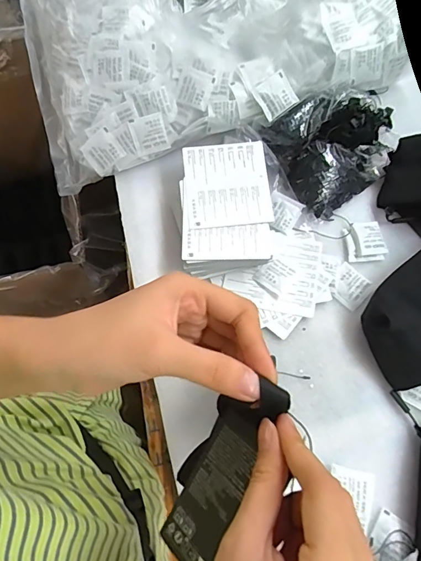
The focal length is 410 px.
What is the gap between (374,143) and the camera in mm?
487

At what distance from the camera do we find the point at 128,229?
18.85 inches

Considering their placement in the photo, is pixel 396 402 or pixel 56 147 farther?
pixel 56 147

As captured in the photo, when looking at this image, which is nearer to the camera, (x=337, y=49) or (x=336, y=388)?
(x=336, y=388)

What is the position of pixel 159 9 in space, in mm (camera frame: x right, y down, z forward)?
(-62, -328, 492)

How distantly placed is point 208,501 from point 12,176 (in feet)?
3.921

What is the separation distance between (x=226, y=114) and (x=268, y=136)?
55mm

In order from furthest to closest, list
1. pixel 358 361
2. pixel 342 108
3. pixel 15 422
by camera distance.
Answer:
pixel 342 108, pixel 358 361, pixel 15 422

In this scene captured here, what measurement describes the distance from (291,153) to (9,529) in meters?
0.425

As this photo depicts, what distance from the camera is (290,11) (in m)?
0.490

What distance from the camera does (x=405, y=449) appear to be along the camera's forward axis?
15.40 inches

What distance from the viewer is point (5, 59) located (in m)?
0.795

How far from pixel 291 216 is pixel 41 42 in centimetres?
40.0

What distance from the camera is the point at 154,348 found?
19.9cm

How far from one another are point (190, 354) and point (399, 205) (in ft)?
1.196

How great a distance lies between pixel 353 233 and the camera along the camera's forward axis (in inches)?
18.13

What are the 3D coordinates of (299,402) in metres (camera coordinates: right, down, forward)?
(0.088, 0.121, 0.405)

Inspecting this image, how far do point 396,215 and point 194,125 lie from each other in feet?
0.837

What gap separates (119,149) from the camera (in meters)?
0.476

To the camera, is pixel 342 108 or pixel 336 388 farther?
pixel 342 108

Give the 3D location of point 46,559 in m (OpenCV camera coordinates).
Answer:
(-0.089, 0.151, 0.220)

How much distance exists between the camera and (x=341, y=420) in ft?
1.309

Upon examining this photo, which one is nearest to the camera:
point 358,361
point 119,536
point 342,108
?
point 119,536
